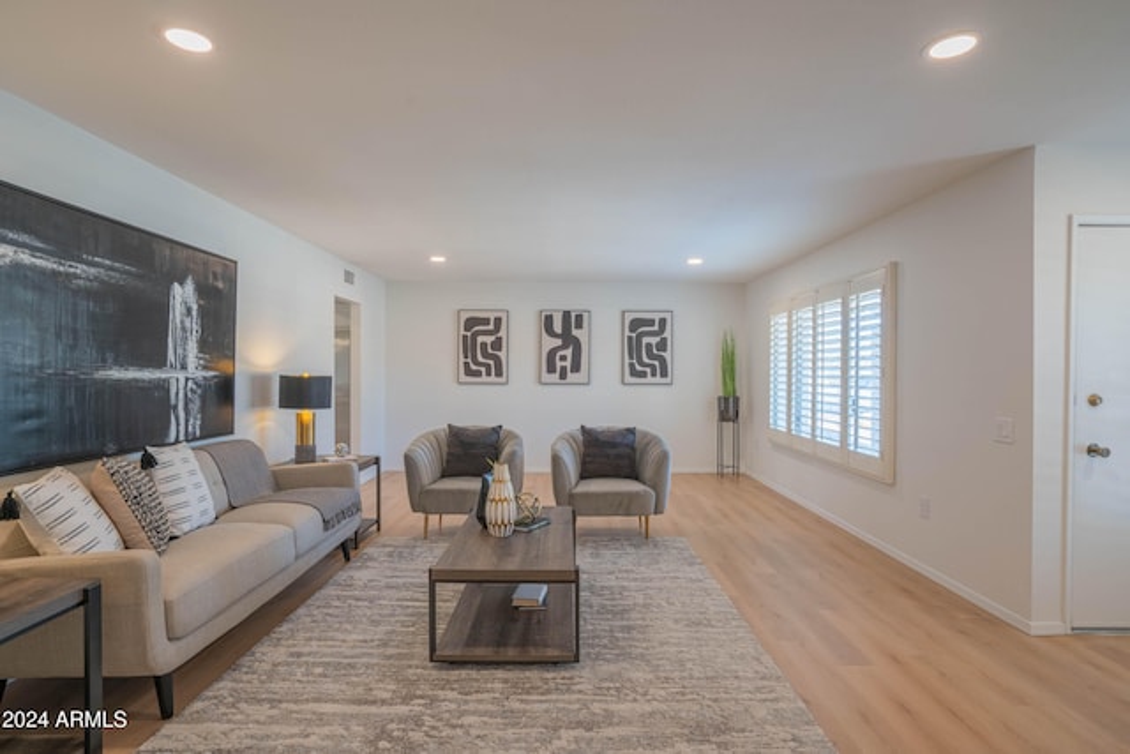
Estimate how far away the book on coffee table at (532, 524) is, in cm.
323.0
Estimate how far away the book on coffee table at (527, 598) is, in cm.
286.7
